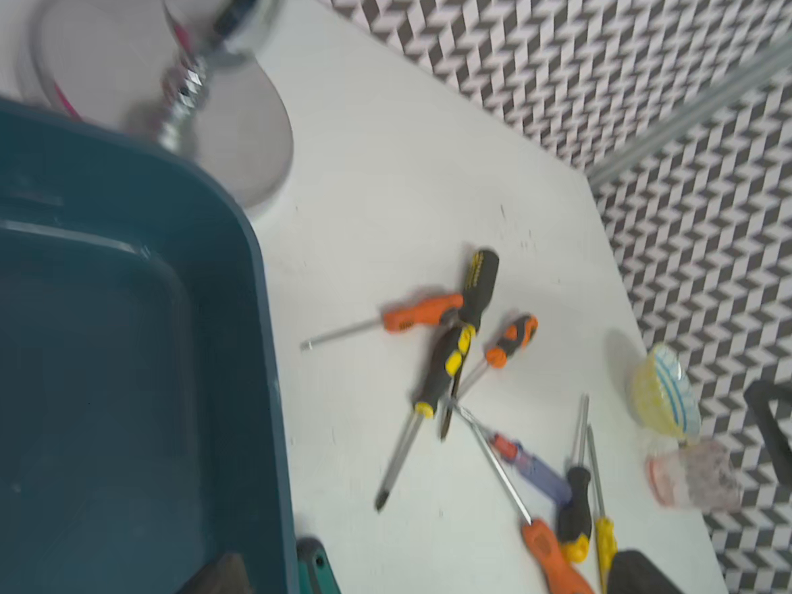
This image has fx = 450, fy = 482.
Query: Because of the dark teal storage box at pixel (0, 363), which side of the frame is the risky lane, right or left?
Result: Left.
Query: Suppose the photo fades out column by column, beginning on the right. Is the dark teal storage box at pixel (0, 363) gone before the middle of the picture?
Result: No.
